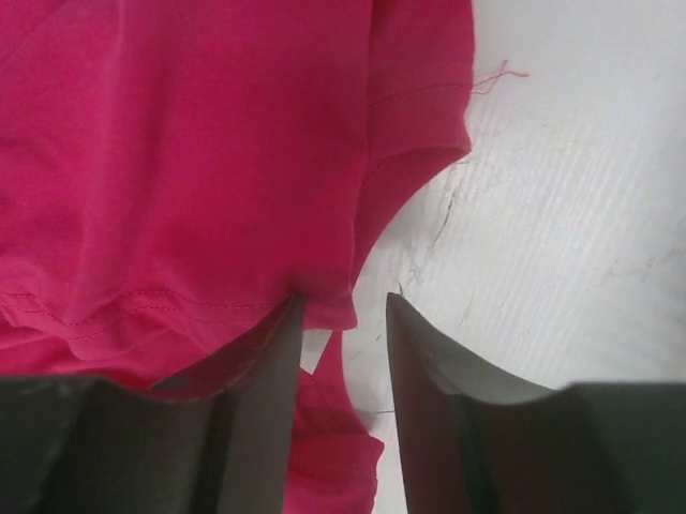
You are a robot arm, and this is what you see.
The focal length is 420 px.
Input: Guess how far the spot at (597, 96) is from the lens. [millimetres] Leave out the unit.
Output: 140
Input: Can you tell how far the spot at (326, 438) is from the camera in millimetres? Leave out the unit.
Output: 201
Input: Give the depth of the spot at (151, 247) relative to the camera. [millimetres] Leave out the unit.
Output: 144
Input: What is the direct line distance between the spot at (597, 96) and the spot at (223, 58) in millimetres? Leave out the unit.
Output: 123
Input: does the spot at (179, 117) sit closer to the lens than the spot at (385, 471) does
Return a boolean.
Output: True
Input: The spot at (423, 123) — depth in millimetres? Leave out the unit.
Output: 135
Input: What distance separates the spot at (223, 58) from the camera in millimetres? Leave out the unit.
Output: 122
